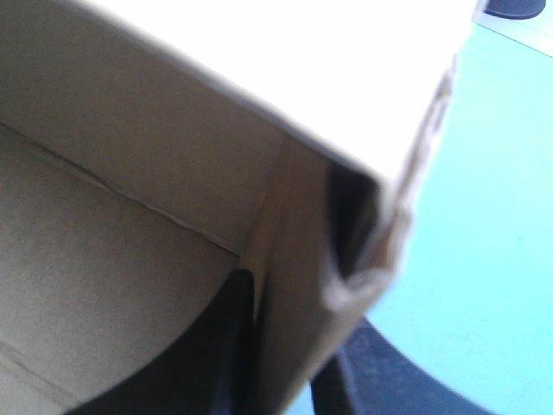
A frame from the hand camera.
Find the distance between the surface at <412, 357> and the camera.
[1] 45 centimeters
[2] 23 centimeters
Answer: [2] 23 centimeters
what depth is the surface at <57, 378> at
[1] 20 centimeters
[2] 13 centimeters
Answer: [1] 20 centimeters
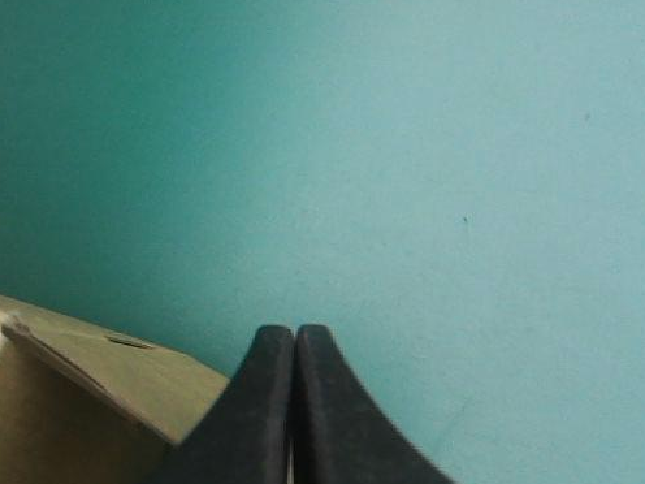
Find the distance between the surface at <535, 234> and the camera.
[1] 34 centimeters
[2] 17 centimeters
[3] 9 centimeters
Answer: [1] 34 centimeters
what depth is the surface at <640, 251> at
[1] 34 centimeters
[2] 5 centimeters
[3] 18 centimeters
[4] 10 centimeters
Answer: [1] 34 centimeters
